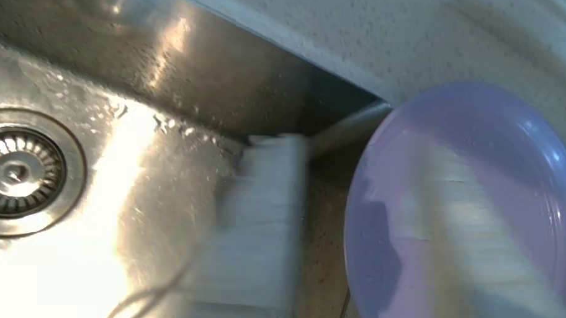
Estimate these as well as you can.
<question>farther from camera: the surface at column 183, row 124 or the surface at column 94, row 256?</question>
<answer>the surface at column 183, row 124</answer>
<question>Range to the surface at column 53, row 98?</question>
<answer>roughly 39.6 centimeters</answer>
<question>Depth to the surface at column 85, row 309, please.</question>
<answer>roughly 36.0 centimeters</answer>
